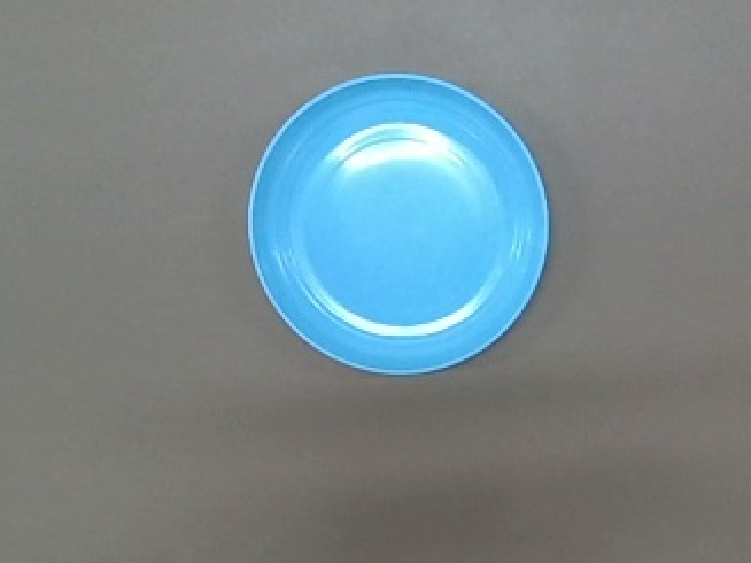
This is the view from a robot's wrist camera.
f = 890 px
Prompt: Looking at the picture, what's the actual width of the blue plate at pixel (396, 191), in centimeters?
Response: roughly 19.8 centimeters

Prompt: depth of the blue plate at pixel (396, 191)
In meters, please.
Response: roughly 0.602 meters

